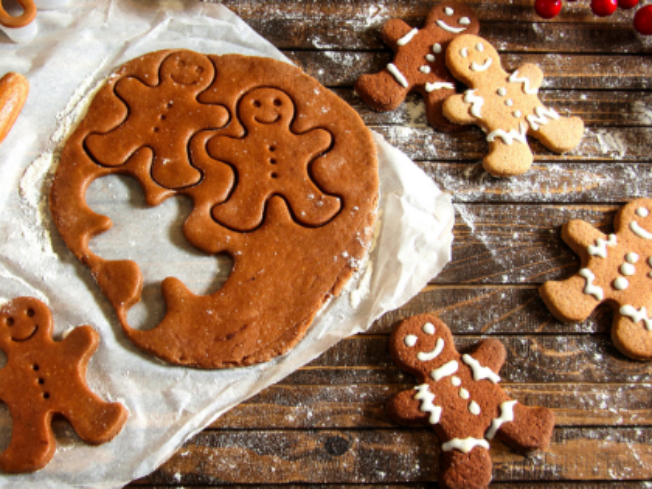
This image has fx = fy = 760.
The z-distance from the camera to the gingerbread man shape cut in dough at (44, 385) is 0.503 metres.
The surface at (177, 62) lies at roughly 0.591 metres from the camera.
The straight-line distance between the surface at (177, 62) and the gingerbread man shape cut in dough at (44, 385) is 0.261 metres.
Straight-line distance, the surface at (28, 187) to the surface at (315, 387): 0.254 metres.
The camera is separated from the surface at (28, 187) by 0.562 metres.
